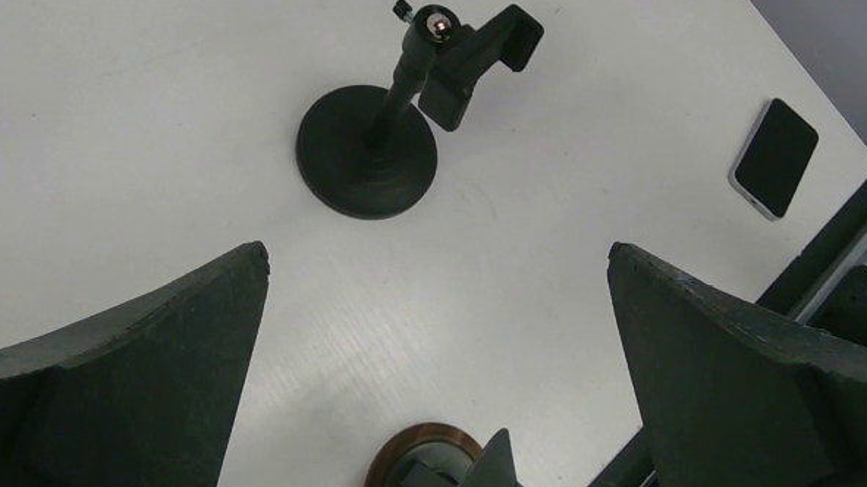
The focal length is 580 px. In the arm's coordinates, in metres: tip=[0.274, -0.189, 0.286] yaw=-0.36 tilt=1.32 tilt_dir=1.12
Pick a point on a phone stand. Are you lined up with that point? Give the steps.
Phone stand: pixel (367, 147)
Going straight down, the gripper lands at: (299, 369)
Offset right in the image ≈ 0.032 m
Offset up in the image ≈ 0.162 m
Image right, in the arm's axes = (cos(yaw), sin(yaw)) = (cos(-0.36), sin(-0.36)) = (0.936, -0.352)
Image up, in the arm's axes = (-sin(yaw), cos(yaw)) = (0.352, 0.936)
Move = offset right × image right + offset up × image up = 0.032 × (0.936, -0.352) + 0.162 × (0.352, 0.936) = (0.087, 0.140) m
Goal = tip + move = (0.274, -0.189) + (0.087, 0.140) = (0.361, -0.049) m
Distance to move = √(0.087² + 0.140²) = 0.165 m
Lined up (within 0.02 m)? 0.165 ≥ 0.02, so no
